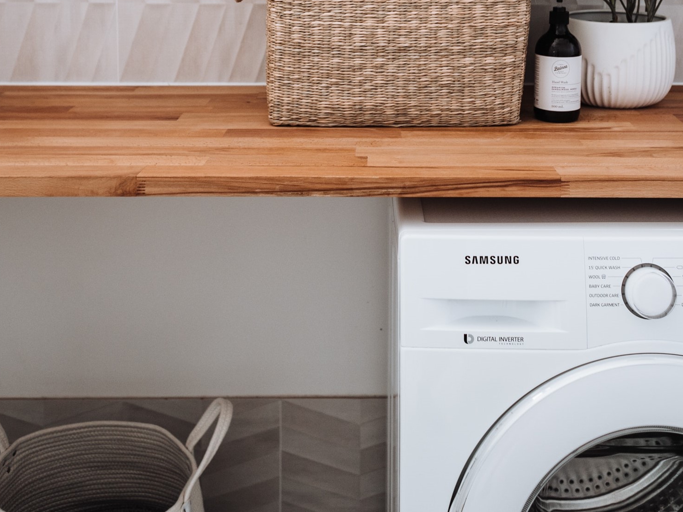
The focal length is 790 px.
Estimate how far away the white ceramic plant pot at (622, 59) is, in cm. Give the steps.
Edges: (569, 28), (672, 28)
Actual span ~ 17.6 cm
Apparent span = 672 - 569 = 103 px
Distance from the camera = focal length * actual span / apparent span = 790 * 17.6 / 103 = 135.0 cm
